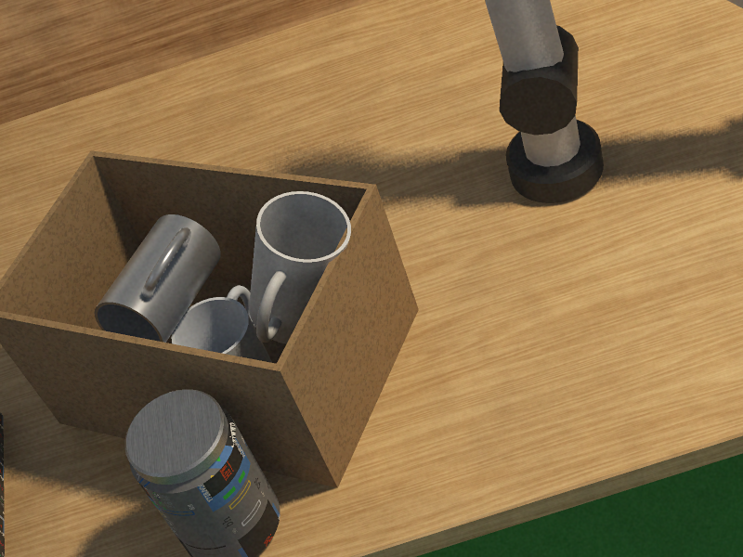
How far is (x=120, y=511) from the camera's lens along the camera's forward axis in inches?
44.79

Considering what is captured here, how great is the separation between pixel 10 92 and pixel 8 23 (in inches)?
3.83

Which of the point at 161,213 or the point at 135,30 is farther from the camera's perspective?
the point at 135,30

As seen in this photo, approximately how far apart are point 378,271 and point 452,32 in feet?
1.505

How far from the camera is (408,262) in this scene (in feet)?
4.099

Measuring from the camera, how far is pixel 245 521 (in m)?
1.034

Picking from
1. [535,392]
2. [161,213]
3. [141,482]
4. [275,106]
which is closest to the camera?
[141,482]

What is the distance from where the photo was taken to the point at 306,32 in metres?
1.535

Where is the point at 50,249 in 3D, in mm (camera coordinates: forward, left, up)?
(1165, 293, 27)

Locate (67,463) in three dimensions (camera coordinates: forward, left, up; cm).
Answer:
(118.8, 28.3, -17.2)

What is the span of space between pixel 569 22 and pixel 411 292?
16.78 inches

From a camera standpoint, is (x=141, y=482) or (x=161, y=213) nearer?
(x=141, y=482)

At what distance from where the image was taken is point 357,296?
1.079 m

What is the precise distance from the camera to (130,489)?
115.0 centimetres

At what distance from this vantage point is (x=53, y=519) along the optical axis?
3.772ft

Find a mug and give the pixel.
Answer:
[287, 277]

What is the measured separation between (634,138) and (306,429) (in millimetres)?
483

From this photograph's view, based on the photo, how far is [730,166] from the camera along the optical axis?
122.9 cm
